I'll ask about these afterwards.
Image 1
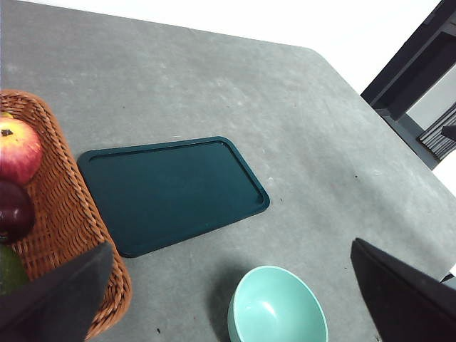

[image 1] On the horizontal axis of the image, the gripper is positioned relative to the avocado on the right.
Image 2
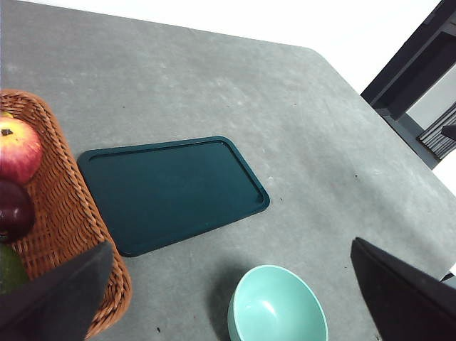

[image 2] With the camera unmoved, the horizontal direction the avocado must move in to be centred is right.
